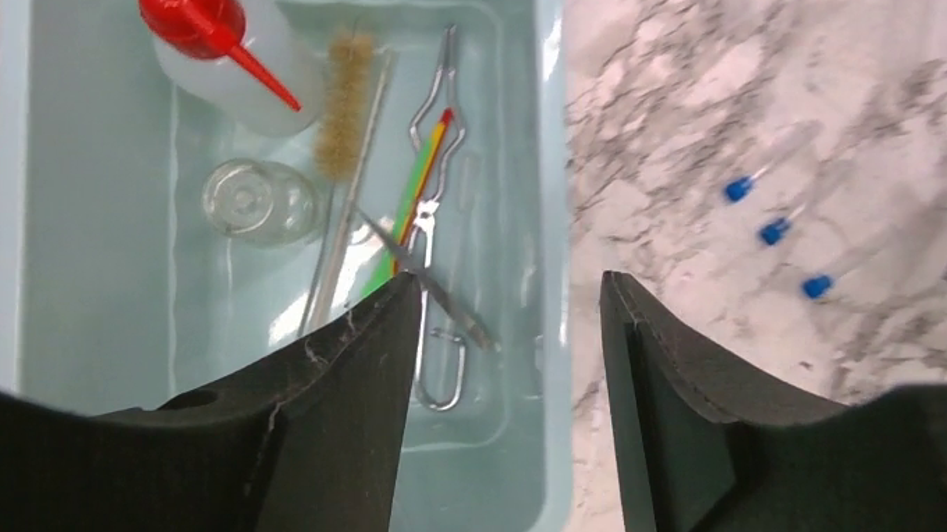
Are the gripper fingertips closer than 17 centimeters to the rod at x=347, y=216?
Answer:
No
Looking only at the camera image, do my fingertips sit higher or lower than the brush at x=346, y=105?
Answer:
Lower
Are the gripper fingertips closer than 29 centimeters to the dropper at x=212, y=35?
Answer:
Yes
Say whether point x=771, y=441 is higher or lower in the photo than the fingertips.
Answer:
Lower
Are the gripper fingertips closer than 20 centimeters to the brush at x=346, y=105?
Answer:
No
